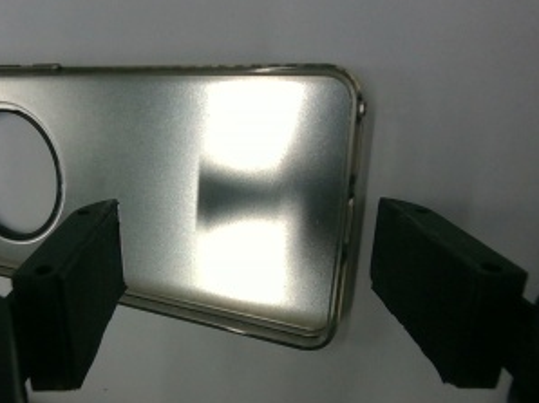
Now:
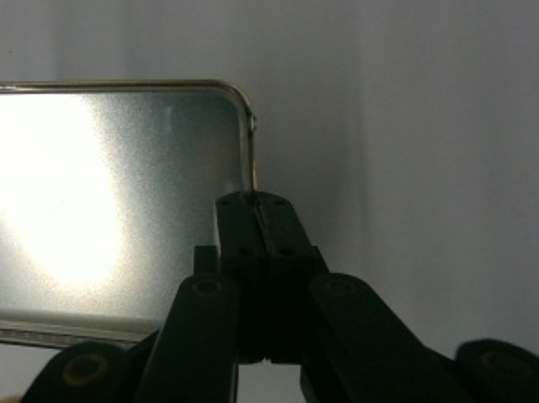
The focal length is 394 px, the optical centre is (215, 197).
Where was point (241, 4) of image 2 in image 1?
out of view
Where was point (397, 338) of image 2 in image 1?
on the gripper
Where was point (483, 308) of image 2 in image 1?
out of view
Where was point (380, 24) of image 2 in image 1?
out of view
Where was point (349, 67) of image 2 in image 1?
out of view
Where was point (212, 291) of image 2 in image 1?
on the gripper
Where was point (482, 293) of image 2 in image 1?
out of view
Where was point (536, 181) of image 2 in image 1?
out of view
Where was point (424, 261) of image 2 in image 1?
out of view
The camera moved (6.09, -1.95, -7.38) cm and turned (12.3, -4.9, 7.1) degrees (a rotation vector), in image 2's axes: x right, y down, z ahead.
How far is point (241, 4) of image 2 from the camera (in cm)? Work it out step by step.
Same point in image 1: out of view, so can't triangulate
Depth ≈ 15.8 cm
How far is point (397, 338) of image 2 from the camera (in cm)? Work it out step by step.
Same point in image 1: it moves with the camera, so can't triangulate
Depth ≈ 5.7 cm
